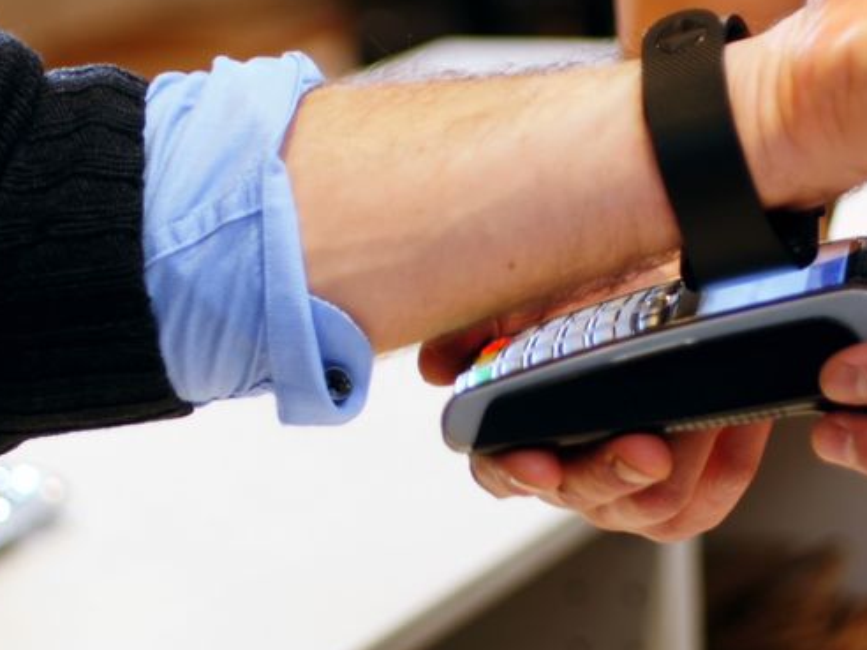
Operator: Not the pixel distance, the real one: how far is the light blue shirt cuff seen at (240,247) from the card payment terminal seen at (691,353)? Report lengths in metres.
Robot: My estimate is 0.14 m.
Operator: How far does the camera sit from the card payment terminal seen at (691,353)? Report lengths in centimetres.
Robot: It's roughly 92 cm from the lens.
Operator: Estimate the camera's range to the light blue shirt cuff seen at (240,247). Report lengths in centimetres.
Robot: Looks like 95 cm.
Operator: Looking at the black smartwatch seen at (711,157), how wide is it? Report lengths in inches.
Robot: Probably around 1 in.
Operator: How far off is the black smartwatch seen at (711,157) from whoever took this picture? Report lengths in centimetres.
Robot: The depth is 92 cm.
